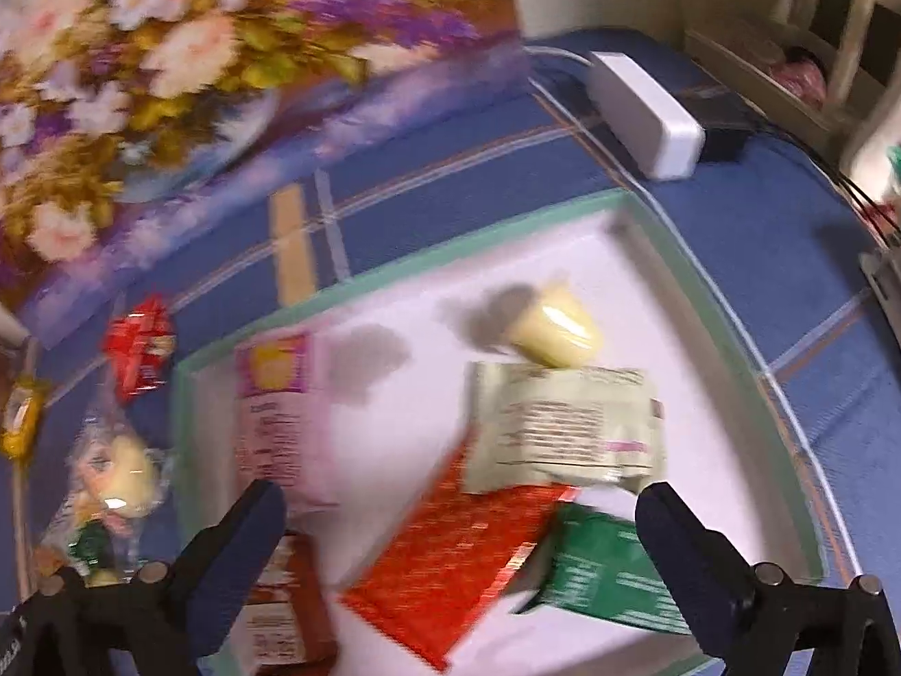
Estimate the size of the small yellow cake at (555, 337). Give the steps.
Physical size ≈ 3.5 cm
Endpoints: (537, 364), (581, 303)
Apparent size = sqrt((581 - 537)^2 + (364 - 303)^2) = 75 px
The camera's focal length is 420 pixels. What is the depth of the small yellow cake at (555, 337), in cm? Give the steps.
Depth = focal length * physical size / apparent size = 420 * 3.5 / 75 = 19.6 cm
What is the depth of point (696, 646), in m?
0.137
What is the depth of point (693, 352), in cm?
19.4
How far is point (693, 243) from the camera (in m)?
0.223
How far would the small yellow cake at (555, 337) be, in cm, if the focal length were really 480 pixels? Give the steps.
Depth = focal length * physical size / apparent size = 480 * 3.5 / 75 = 22.4 cm
